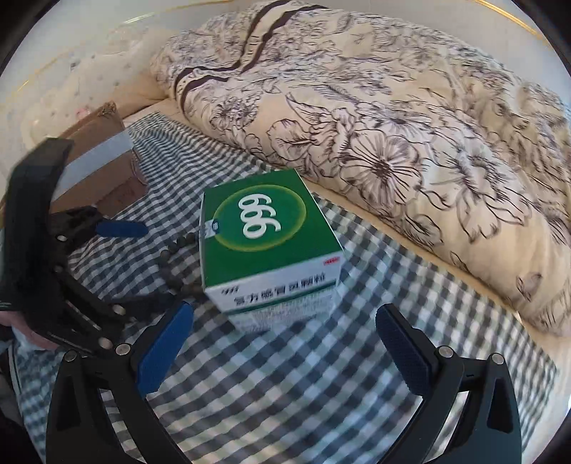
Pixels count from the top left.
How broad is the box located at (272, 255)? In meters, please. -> My estimate is 0.074m.
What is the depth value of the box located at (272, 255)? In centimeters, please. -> 11.3cm, roughly.
